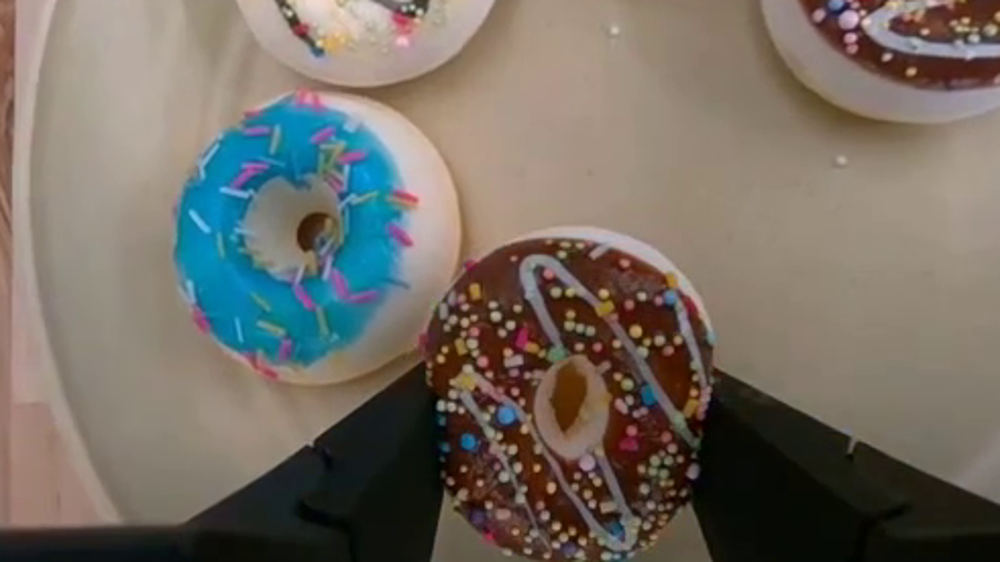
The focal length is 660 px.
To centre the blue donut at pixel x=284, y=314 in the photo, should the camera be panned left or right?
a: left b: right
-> a
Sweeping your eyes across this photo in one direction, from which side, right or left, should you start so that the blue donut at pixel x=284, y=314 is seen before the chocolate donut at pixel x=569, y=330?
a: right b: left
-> b
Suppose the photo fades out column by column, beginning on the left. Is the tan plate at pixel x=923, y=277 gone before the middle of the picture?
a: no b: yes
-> a
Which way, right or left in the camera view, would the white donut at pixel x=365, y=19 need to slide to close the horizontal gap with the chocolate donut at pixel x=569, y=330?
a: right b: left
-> a
